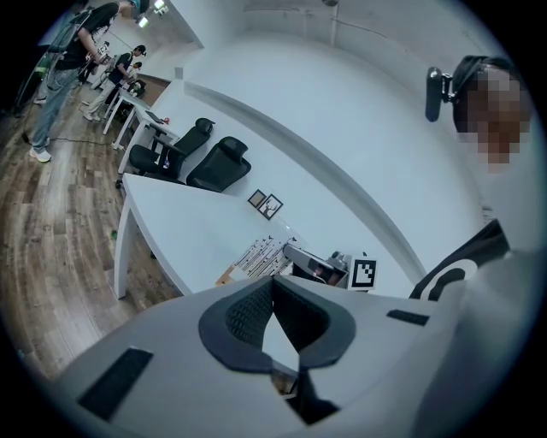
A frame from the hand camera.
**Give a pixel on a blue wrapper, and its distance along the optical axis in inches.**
This photo doesn't show any blue wrapper.

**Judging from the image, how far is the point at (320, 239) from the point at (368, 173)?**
27.0 in

